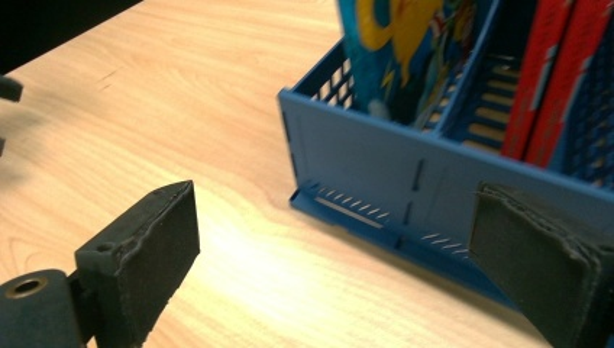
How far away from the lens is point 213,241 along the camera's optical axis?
0.744 feet

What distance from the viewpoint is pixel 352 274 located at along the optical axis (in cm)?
20.1

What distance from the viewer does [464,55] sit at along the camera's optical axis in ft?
1.03

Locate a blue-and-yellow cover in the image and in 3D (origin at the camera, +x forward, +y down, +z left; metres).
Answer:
(406, 50), at (0.199, -0.079, -0.064)

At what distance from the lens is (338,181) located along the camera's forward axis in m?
0.20

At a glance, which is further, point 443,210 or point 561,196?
point 443,210

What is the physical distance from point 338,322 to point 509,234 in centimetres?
13.4

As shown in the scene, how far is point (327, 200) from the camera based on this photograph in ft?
0.75

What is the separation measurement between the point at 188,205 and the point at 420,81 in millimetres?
204

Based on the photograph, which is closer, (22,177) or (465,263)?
(465,263)

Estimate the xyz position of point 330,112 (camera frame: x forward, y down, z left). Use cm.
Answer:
(16.1, -3.1, -1.3)

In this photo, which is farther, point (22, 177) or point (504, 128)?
point (22, 177)

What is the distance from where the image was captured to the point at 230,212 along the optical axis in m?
0.24

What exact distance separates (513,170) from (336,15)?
1.238 ft

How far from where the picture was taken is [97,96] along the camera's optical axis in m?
0.36

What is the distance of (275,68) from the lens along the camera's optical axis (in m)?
0.36

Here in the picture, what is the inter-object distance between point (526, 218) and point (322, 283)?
0.15 m

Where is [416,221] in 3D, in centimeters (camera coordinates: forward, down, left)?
(18.6, 2.8, -6.5)
